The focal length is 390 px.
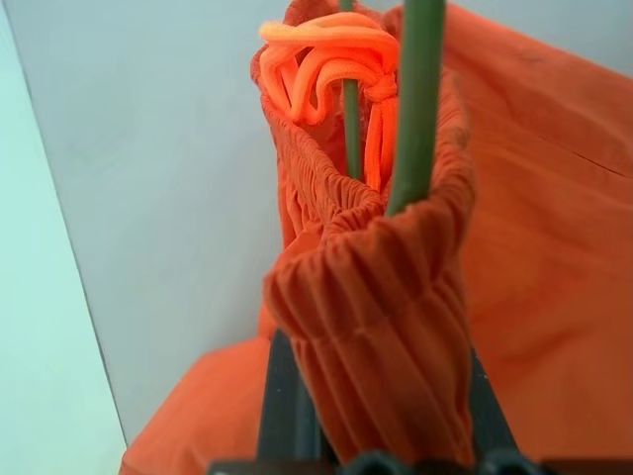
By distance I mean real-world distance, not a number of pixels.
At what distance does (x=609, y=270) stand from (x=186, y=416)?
0.166 metres

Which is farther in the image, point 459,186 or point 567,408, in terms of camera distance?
point 567,408

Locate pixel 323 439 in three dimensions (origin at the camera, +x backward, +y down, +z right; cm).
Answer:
(-6.5, 3.4, 0.2)

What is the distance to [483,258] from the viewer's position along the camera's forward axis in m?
0.163

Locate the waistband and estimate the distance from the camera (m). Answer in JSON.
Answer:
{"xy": [371, 272], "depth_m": 0.066}

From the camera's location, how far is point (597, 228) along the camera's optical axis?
0.154m

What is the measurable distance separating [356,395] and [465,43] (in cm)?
16.7

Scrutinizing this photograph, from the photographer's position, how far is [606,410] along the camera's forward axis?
144mm

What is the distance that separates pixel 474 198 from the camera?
74 millimetres

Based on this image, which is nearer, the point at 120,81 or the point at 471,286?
the point at 471,286

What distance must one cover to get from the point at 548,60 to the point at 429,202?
142 mm

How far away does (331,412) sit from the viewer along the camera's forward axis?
0.067m

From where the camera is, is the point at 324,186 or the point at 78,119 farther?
the point at 78,119

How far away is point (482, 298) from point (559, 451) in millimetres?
62

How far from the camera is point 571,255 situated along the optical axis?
156 mm

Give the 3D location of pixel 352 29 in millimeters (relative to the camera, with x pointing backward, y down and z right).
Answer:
(-103, -54, 10)

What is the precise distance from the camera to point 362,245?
0.065m

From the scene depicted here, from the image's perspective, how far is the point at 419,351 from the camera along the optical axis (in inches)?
2.67
